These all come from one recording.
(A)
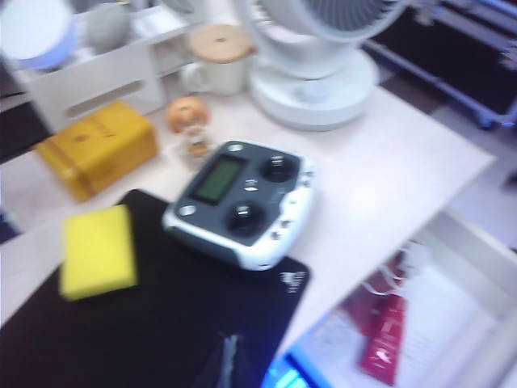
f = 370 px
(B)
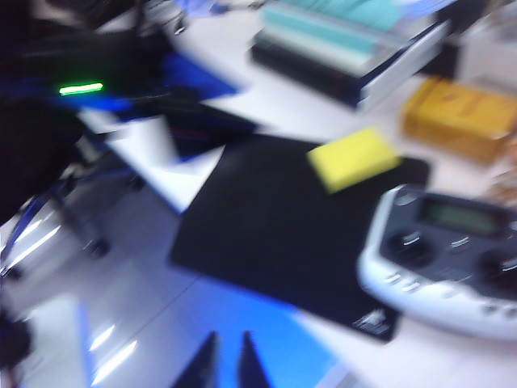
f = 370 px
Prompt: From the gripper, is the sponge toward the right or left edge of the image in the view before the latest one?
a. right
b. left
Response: b

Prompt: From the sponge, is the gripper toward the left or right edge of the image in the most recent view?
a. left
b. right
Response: a

